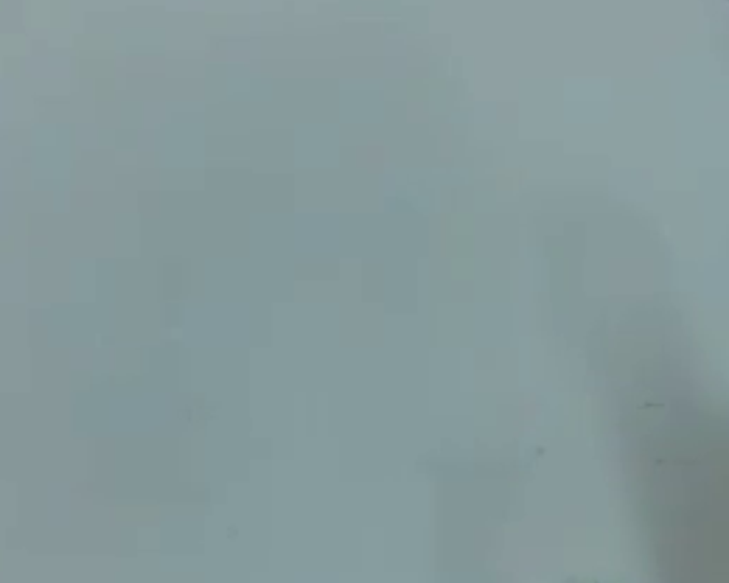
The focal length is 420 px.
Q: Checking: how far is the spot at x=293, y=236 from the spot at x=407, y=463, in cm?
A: 29.4
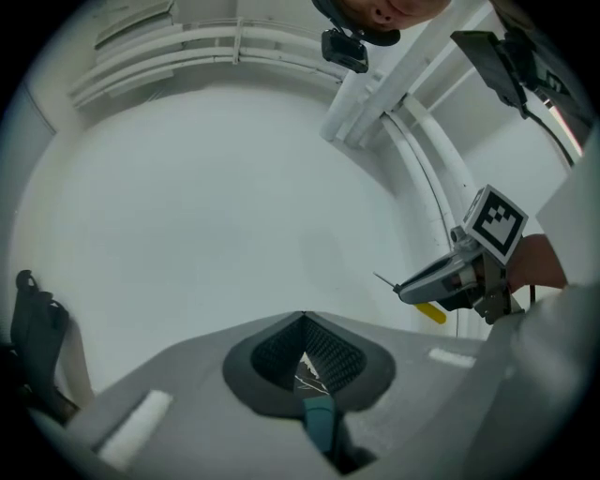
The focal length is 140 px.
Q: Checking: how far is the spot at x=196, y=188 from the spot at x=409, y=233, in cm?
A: 126.4
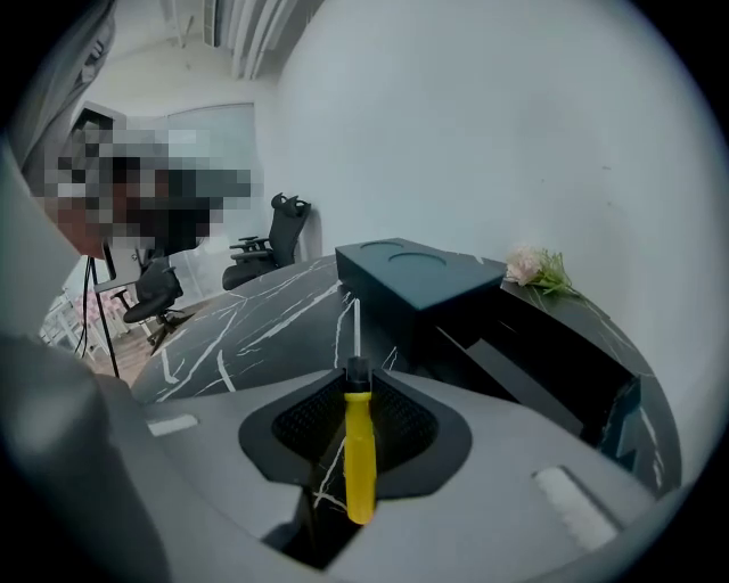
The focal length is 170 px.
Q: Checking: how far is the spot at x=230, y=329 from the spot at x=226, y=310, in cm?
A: 7.0
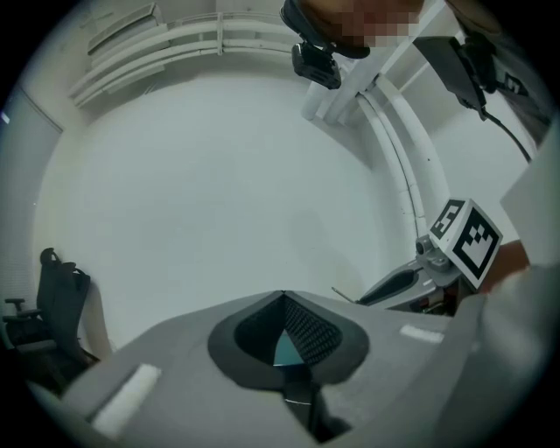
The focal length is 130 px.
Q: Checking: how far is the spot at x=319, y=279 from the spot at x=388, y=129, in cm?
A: 91.8
